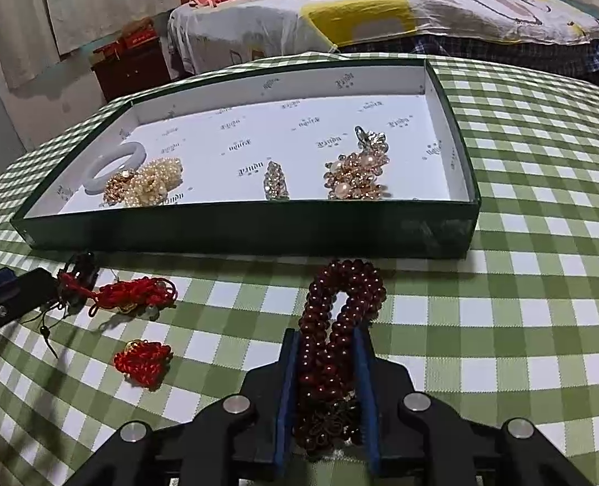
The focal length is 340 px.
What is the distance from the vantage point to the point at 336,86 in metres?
0.29

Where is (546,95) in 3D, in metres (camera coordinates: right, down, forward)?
(0.253, -0.158, 0.260)

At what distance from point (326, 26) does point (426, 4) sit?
226 millimetres

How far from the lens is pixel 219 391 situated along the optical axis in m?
0.12

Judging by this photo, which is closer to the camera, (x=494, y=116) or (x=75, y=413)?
(x=75, y=413)

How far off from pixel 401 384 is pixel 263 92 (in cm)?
30.4

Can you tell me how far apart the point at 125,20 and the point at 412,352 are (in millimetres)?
2554

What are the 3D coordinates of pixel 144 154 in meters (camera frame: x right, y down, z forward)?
(-0.143, -0.082, 0.285)

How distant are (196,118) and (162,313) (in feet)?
0.78

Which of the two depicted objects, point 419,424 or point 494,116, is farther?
point 494,116

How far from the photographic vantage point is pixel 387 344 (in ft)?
0.41

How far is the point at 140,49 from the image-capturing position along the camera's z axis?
66.22 inches

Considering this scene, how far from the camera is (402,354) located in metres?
0.12

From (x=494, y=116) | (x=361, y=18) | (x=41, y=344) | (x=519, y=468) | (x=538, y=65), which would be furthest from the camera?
(x=538, y=65)

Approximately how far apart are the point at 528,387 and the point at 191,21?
169.8 centimetres

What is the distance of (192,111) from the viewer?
34.0 centimetres

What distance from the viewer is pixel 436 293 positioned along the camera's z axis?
13.7 centimetres

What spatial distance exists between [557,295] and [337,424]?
113mm

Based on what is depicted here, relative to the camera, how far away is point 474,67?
15.52 inches

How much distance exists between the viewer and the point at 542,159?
0.628 ft

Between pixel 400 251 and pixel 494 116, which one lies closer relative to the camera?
pixel 400 251

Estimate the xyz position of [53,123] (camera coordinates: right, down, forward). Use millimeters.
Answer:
(-1835, -896, 1920)

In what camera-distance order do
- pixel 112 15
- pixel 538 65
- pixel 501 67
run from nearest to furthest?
pixel 501 67
pixel 538 65
pixel 112 15
